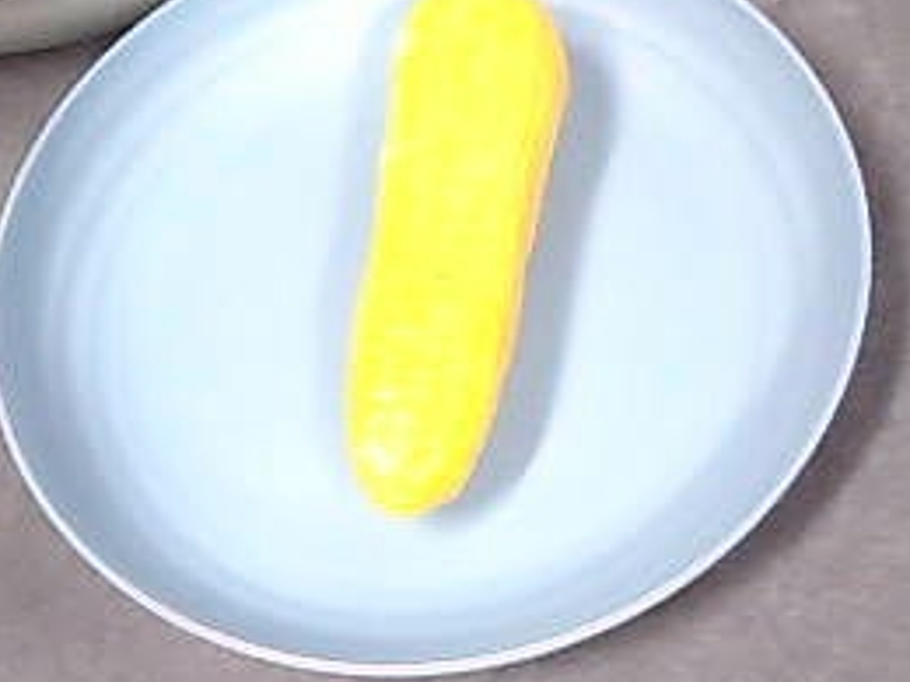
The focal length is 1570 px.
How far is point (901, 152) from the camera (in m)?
0.372
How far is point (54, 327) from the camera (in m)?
0.387
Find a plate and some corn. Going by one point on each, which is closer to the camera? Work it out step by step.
Plate: pixel (190, 208), depth ≈ 40.1 cm
Corn: pixel (477, 92), depth ≈ 35.3 cm
Comparison: 35.3 < 40.1
Closer: corn
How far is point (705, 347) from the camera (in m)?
0.356
